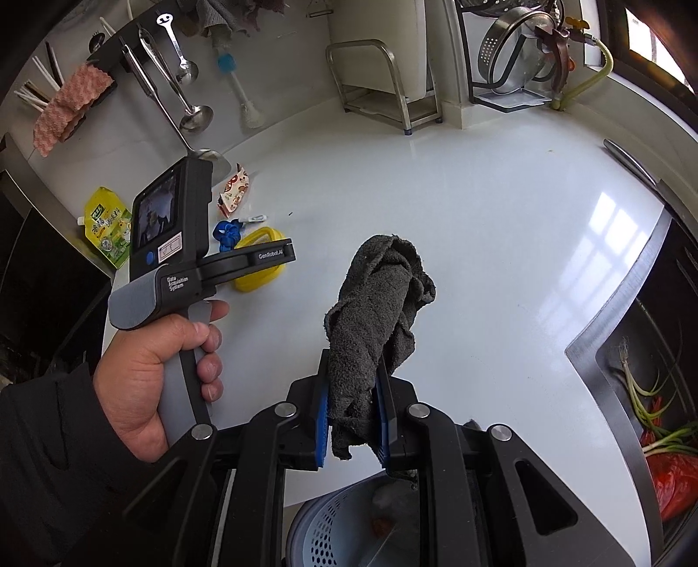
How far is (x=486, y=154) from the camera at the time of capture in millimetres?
303

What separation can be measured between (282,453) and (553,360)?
0.675ft

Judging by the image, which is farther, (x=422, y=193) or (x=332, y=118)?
(x=332, y=118)

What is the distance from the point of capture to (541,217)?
0.755ft

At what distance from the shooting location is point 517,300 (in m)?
0.20

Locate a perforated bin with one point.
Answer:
(319, 532)

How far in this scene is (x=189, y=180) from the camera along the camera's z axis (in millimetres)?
147

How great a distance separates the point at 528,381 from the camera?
0.16 meters

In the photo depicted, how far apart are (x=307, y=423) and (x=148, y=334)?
112 millimetres

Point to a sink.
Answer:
[611,362]

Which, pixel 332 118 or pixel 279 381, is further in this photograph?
pixel 332 118

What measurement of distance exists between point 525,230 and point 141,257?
34.3cm

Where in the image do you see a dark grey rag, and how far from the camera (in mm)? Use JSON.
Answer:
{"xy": [375, 323], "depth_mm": 109}

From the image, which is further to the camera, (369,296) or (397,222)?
(397,222)

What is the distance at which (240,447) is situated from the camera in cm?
6.5

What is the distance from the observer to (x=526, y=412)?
15.3 centimetres

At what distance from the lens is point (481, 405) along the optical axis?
16.8 cm

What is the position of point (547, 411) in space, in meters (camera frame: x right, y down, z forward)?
(0.147, 0.086, 0.147)

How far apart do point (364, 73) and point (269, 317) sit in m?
0.43

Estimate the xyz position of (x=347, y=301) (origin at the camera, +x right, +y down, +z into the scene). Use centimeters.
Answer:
(-0.2, 0.2, 11.7)
